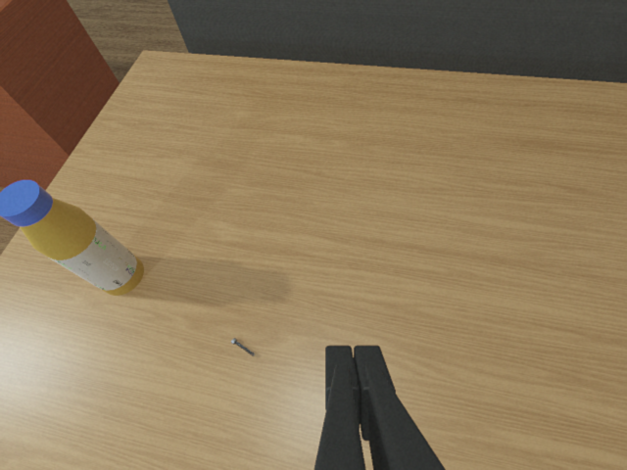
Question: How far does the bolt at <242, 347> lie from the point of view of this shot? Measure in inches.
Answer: 12.3 inches

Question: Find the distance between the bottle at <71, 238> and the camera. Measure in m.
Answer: 0.270 metres

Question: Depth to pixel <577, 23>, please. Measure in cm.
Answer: 49.7 centimetres

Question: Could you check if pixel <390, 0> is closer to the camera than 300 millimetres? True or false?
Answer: false

